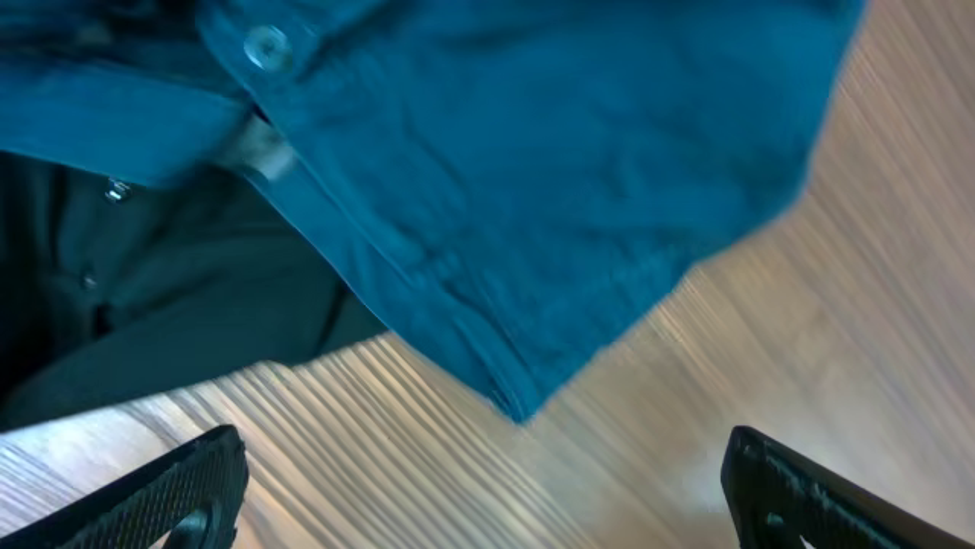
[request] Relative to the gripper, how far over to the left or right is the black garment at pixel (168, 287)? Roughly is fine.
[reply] 0.14 m to the left
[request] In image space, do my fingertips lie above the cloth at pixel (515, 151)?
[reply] no
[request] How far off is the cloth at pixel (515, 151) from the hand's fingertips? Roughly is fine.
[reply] 0.17 m
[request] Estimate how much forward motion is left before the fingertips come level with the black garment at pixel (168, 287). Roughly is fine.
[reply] 0.12 m
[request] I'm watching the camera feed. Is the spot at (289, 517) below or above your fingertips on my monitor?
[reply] below
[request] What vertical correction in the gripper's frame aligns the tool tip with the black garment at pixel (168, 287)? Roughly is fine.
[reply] 0.03 m down
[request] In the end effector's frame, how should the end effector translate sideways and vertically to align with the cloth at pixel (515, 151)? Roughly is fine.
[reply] 0.01 m to the right, 0.02 m up
